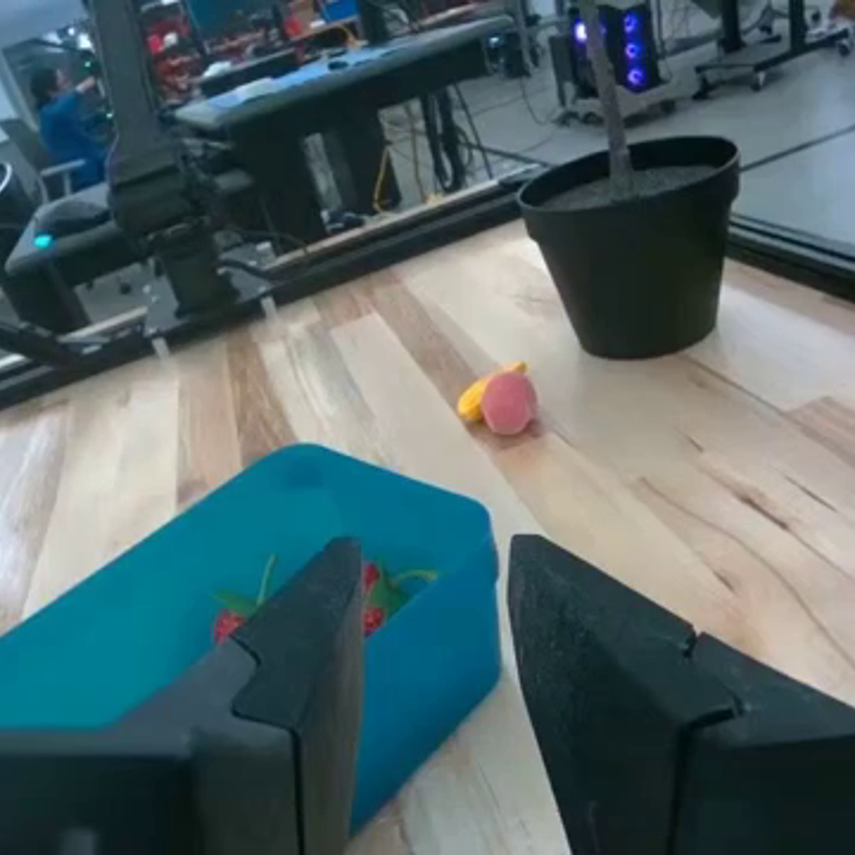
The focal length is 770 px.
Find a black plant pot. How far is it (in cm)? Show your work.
Location: (632, 250)
Endpoints: (550, 272), (726, 231)
Size in the image = √((726 − 550)² + (272 − 231)²) = 181 px
Real size ≈ 9.5 cm
Depth = focal length × real size ÷ size in the image = 770 × 9.5 ÷ 181 = 40.4 cm
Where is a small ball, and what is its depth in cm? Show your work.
Location: (511, 390)
Endpoints: (509, 374), (509, 435)
Size in the image = 435 − 374 = 61 px
Real size ≈ 3.4 cm
Depth = focal length × real size ÷ size in the image = 770 × 3.4 ÷ 61 = 42.9 cm
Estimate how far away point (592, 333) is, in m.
0.46
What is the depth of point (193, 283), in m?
0.72
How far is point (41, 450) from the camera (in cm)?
60.5
